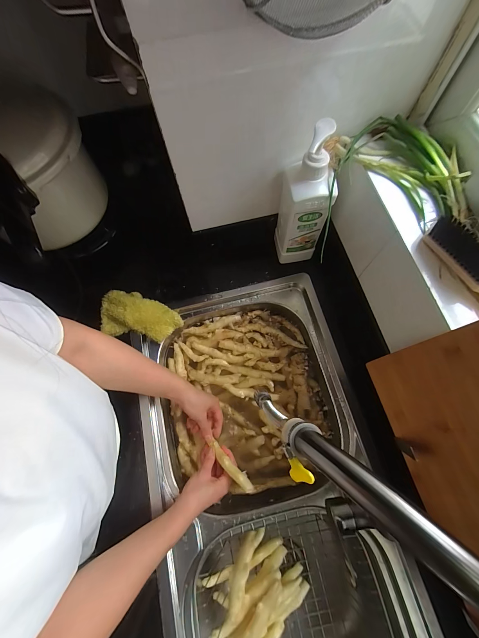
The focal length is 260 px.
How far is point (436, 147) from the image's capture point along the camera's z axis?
14.74 inches

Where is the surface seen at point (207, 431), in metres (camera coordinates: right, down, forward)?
(-0.063, 0.222, 0.516)

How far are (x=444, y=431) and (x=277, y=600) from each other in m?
0.412

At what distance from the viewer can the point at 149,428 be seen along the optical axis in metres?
0.507

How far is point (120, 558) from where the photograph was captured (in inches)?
13.72

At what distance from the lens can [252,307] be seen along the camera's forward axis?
62.2cm

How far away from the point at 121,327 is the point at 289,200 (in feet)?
1.350

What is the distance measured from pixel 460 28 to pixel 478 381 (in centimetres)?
43.1

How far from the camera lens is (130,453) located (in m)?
0.484

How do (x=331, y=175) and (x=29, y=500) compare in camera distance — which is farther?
(x=331, y=175)

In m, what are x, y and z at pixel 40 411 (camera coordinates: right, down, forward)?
(-0.202, 0.094, 0.267)

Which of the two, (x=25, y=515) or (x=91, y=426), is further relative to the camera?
(x=91, y=426)

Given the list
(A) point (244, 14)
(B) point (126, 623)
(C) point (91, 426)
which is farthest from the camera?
(B) point (126, 623)

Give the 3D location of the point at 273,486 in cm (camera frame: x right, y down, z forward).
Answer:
(6.6, 32.8, 51.6)

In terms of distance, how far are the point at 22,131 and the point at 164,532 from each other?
2.237ft

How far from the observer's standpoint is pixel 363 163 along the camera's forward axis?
1.335ft

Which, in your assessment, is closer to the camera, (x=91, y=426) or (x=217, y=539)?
(x=91, y=426)

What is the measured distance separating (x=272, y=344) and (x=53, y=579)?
0.472 meters

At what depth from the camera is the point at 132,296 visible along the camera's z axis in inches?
21.64

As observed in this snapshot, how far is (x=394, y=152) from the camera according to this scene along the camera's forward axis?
0.408 metres

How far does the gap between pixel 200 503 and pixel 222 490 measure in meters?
0.041

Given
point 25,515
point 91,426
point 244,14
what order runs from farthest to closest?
1. point 91,426
2. point 244,14
3. point 25,515

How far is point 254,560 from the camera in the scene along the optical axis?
495 millimetres
